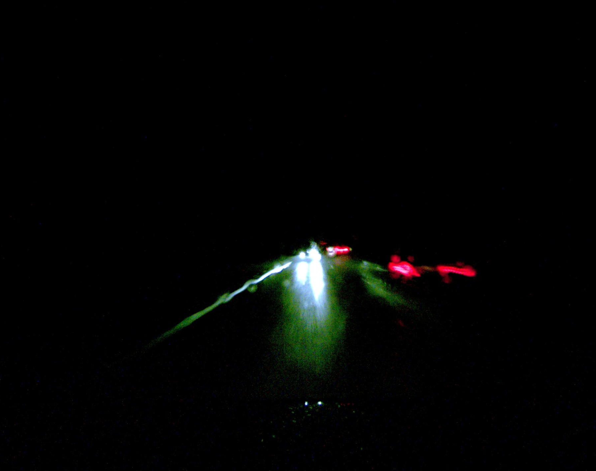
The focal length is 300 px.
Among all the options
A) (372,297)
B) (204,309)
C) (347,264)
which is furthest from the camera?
(347,264)

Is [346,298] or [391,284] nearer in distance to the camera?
[391,284]

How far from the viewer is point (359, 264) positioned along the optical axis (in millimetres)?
25444

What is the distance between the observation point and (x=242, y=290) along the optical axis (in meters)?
11.2

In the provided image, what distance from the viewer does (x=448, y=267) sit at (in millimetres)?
6146

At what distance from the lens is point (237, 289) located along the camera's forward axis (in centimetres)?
1135

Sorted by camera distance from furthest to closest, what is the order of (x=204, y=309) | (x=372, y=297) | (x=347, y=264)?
1. (x=347, y=264)
2. (x=372, y=297)
3. (x=204, y=309)

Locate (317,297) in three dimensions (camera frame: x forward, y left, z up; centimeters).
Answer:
(957, -62, -199)

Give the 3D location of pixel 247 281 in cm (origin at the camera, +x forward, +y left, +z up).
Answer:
(1306, 219, -199)

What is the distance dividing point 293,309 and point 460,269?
4.16 meters

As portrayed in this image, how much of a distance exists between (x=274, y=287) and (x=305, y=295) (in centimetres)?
277

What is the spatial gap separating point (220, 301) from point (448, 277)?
615 centimetres

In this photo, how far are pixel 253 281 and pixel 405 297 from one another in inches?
304

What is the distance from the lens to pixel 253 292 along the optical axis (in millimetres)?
11212

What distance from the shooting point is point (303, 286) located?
12.2 metres

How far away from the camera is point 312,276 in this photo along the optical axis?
15.8 meters

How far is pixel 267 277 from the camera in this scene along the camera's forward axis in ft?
54.3

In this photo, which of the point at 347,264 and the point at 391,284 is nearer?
the point at 391,284

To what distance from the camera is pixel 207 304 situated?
8010 mm

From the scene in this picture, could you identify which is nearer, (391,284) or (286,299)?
(391,284)

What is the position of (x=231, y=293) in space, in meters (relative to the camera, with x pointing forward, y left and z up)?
(10.06, 2.25, -1.93)

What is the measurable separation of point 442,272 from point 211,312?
556cm

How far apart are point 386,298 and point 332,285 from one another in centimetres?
361
